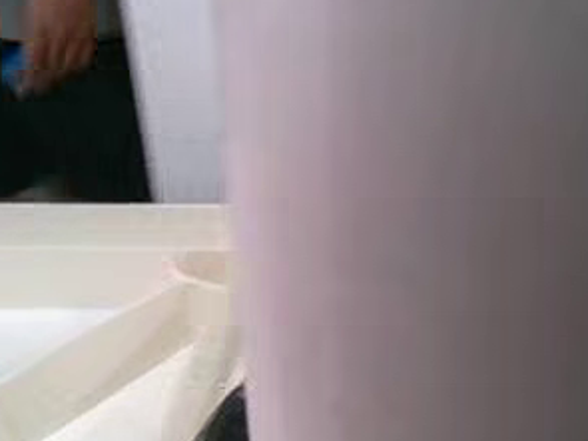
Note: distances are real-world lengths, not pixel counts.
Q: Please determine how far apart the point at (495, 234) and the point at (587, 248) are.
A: Measured in 3D, the distance from the point at (495, 234) to the point at (587, 248) is 0.2 inches.
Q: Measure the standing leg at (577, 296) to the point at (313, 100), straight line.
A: The actual distance between the standing leg at (577, 296) and the point at (313, 100) is close to 0.8 inches.
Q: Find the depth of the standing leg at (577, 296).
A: Relative to the camera, the standing leg at (577, 296) sits at a depth of 1.6 inches.
